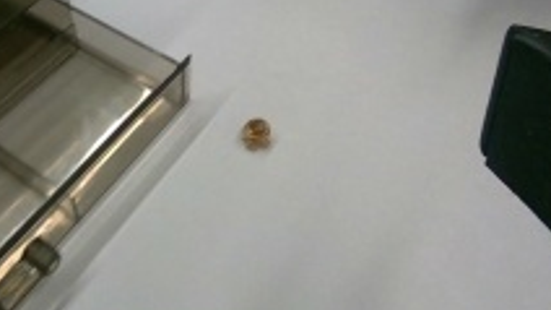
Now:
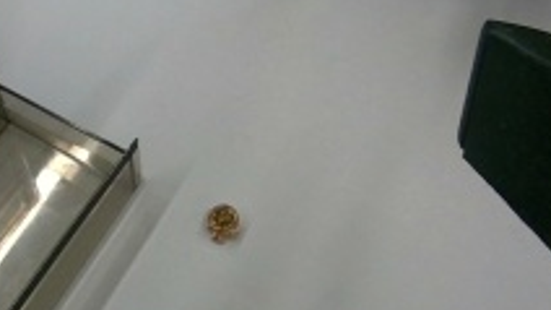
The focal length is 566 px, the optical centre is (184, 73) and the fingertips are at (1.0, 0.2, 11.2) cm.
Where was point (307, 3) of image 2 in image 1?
out of view
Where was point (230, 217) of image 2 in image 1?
[264, 128]
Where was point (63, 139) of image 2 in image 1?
[126, 59]
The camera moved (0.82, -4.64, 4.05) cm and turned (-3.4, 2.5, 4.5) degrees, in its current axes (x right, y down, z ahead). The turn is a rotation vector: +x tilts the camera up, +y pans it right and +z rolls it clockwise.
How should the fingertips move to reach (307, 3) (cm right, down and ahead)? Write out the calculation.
Match in image 1: out of view, so can't triangulate
Depth by eye ~ 29.5 cm
Right of the camera = (x - centre x) * depth / focal length = (307 - 184) * 29.5 / 566 = 6.4 cm
Down from the camera = (y - centre y) * depth / focal length = (3 - 73) * 29.5 / 566 = -3.6 cm
From the fingertips = (right, down, depth) - fingertips = (6.4, -3.6, 29.5) - (1.0, 0.2, 11.2) = (5.4, -3.8, 18.3) cm
If I closed now, would that point be between the fingertips? no
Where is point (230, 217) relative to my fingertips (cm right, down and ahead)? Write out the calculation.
Match in image 1: (264, 128)
Lens distortion: small
Corrected for the turn = (264, 128) rotated by (3.4, -2.5, -4.5) degrees = (241, 89)
Parallax in y = 89 - 217 = -128 px
Pixels from centre = 89 - 73 = 16 px
Depth = (focal length * move down - pixels from centre * move ahead) / parallax = (566 * (-4.64) - 16 * 4.05) / (-128) = (-2626.24 - 64.8) / (-128) = -2691.04 / (-128) = 21.0 cm
Right of the camera = (x - centre x) * depth / focal length = (230 - 184) * 21.0 / 566 = 1.7 cm
Down from the camera = (y - centre y) * depth / focal length = (217 - 73) * 21.0 / 566 = 5.3 cm
From the fingertips = (right, down, depth) - fingertips = (1.7, 5.3, 21.0) - (1.0, 0.2, 11.2) = (0.7, 5.1, 9.8) cm
If I closed now, would that point be between the fingertips? no
